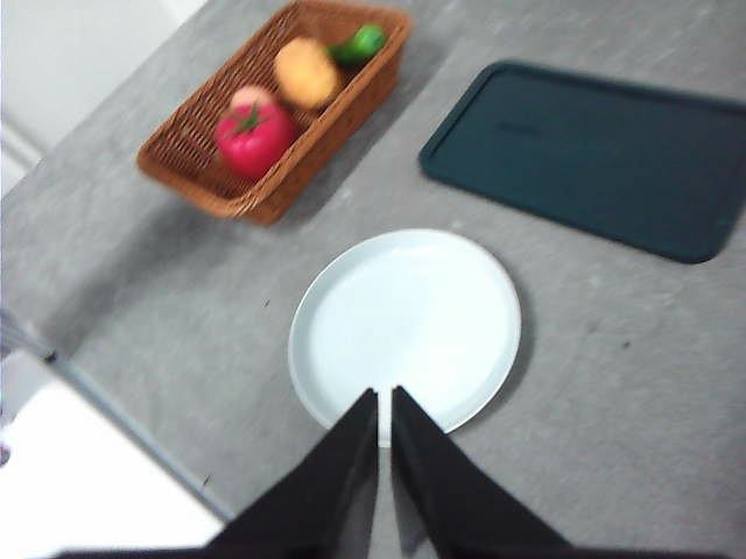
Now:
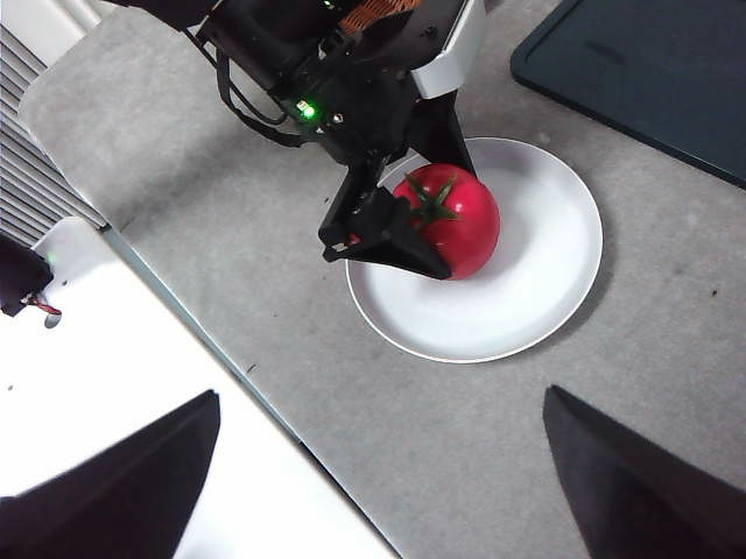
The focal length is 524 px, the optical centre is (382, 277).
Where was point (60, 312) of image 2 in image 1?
[8, 452]
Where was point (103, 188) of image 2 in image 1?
[48, 319]
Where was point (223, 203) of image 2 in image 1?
[168, 319]
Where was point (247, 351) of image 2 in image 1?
[202, 462]
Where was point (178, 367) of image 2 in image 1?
[132, 492]
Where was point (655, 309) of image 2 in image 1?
[577, 366]
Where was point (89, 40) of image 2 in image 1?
[29, 179]
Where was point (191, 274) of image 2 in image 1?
[140, 394]
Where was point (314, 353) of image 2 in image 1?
[268, 457]
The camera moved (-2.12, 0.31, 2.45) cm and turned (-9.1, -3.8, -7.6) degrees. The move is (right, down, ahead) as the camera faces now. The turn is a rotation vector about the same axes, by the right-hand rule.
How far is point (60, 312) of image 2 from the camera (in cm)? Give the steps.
Match in image 1: (8, 452)
Lens distortion: small
Without the rotation = (8, 452) rotated by (9.1, 3.8, 7.6) degrees = (56, 314)
Parallax in x = 56 - 60 = -4 px, too small to triangulate
Estimated depth: about 48.8 cm
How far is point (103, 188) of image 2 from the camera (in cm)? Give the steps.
Match in image 1: (48, 319)
Lens distortion: small
Without the rotation = (48, 319) rotated by (9.1, 3.8, 7.6) degrees = (96, 195)
Parallax in x = 96 - 103 = -7 px, too small to triangulate
Estimated depth: about 55.6 cm
